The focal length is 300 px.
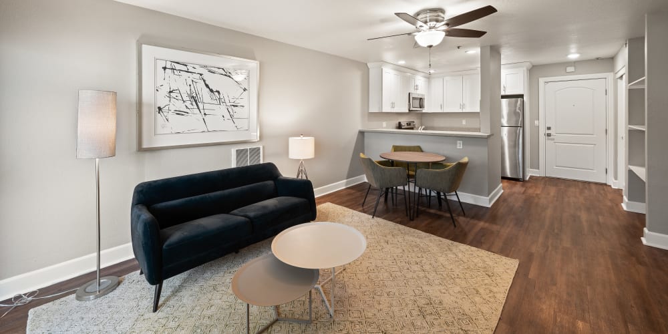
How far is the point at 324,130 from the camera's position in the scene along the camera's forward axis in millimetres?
5020

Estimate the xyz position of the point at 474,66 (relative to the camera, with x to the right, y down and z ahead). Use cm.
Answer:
(283, -202, 603)

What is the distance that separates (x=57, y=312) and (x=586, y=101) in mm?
7781

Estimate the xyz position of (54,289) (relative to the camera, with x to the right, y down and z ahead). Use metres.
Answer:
(-2.21, 0.97, 2.37)

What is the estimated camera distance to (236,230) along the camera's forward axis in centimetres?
256

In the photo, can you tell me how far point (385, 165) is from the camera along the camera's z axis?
4.74 metres

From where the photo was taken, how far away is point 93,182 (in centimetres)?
264

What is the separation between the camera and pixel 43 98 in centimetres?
235

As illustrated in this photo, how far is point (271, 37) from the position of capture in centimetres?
395

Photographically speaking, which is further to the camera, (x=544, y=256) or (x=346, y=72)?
(x=346, y=72)

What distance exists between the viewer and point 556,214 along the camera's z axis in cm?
402

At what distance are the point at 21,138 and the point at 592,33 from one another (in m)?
5.99

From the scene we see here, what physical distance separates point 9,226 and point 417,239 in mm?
3515

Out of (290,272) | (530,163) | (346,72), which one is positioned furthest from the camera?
(530,163)

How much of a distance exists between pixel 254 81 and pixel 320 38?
106cm

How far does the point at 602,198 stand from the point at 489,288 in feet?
12.6

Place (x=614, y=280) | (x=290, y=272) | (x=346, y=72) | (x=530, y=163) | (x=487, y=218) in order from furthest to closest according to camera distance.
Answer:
(x=530, y=163), (x=346, y=72), (x=487, y=218), (x=614, y=280), (x=290, y=272)

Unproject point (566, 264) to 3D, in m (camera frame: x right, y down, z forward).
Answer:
(2.06, 0.87, 2.66)

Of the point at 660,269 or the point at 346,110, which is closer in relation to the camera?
the point at 660,269

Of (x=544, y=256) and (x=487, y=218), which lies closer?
(x=544, y=256)

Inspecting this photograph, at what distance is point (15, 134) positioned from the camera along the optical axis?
225 cm

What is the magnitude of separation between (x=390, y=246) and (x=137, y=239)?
2.21 m

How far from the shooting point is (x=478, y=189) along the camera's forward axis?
446 cm
